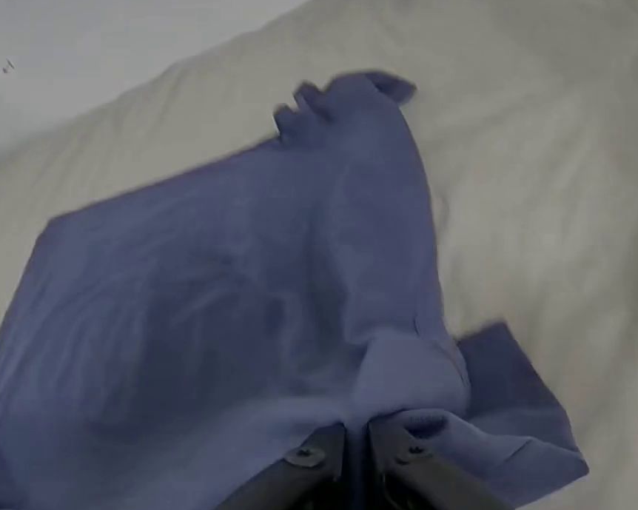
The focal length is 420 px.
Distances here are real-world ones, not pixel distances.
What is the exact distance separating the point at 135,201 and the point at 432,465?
536 millimetres

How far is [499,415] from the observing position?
0.213 metres

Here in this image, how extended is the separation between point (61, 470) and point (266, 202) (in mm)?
324

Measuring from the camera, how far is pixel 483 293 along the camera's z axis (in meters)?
0.273

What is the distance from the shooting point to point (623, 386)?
0.197 metres

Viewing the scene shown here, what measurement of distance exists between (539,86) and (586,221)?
0.185 meters

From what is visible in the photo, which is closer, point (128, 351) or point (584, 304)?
point (584, 304)

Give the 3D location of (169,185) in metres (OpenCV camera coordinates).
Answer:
(-0.193, -0.088, 0.518)

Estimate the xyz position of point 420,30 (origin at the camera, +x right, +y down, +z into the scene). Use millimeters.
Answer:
(145, -335, 557)

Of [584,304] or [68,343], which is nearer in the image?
[584,304]

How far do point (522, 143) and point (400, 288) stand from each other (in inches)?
7.27

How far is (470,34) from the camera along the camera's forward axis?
498mm

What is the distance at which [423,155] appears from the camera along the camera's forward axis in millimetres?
379

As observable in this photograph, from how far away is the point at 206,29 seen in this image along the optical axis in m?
1.006

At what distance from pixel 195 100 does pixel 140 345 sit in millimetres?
501

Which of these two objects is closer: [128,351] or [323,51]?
[128,351]

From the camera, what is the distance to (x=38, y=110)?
1126 millimetres

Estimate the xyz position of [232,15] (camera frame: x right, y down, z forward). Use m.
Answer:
(-0.240, -0.627, 0.983)

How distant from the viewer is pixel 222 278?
37.6 cm

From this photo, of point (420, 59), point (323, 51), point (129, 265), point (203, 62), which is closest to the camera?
point (129, 265)

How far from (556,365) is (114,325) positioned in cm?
39.2

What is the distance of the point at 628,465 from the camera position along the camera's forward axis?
0.171 meters

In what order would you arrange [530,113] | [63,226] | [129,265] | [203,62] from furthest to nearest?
[203,62] > [63,226] > [129,265] > [530,113]
